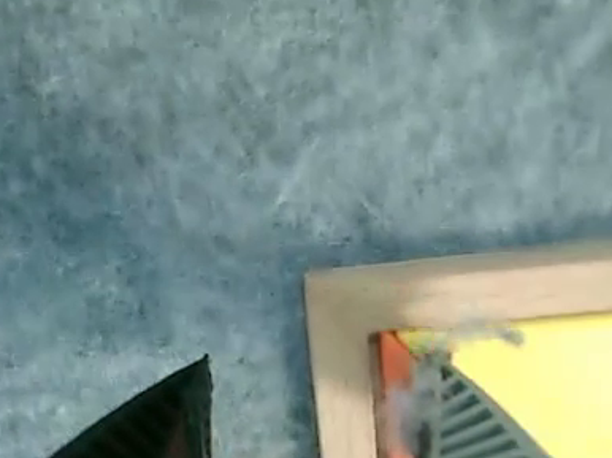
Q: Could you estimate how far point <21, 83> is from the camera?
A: Around 10.7 cm
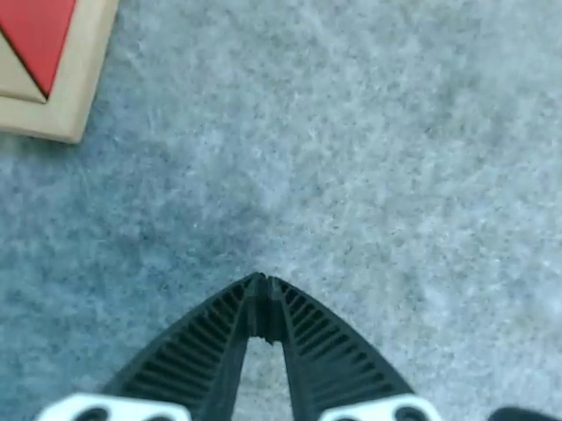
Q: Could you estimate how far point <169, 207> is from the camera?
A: Around 13.3 cm
